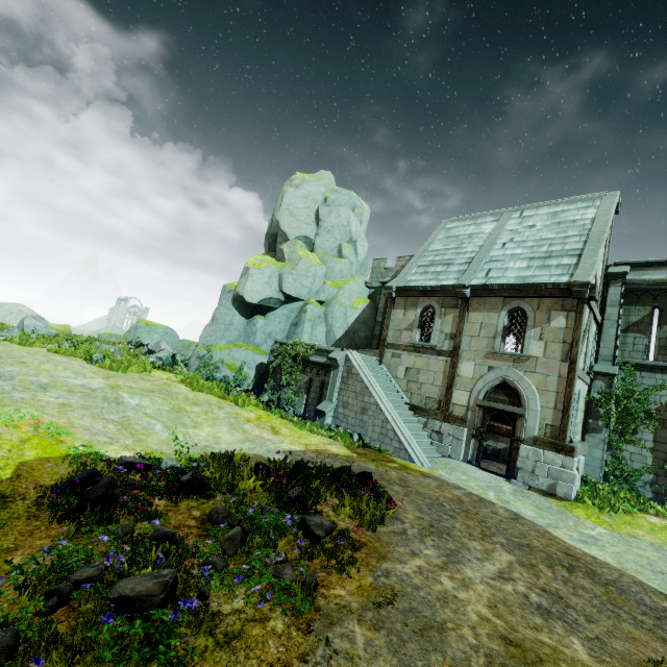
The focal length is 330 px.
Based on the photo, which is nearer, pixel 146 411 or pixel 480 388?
pixel 146 411

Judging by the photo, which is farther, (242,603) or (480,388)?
(480,388)

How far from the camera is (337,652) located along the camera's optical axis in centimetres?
348

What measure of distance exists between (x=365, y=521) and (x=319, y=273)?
725 inches

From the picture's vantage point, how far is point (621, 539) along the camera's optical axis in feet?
28.9

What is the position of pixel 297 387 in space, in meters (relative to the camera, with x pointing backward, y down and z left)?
(-17.86, 2.87, 1.93)

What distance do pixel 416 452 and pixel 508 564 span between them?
20.5 feet

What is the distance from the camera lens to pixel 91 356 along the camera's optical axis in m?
12.4

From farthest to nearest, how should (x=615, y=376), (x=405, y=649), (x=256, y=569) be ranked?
1. (x=615, y=376)
2. (x=256, y=569)
3. (x=405, y=649)

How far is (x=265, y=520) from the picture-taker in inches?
218

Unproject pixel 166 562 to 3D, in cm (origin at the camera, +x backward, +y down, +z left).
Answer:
(-421, 289, 211)

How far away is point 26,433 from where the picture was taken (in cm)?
670

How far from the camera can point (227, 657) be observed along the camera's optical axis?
10.4 feet

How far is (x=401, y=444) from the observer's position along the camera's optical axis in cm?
1283

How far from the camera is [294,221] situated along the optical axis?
86.6 ft

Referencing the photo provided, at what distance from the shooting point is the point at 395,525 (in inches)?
268

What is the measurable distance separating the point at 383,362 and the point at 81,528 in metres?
14.3

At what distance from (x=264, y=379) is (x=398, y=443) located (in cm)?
1163

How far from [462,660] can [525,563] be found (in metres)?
3.59

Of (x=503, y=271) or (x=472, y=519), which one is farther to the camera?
(x=503, y=271)

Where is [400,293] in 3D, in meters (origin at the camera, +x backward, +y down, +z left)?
(-17.34, -2.09, -3.50)

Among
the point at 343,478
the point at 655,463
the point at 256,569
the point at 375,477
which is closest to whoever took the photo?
the point at 256,569

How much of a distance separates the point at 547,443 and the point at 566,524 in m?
3.23
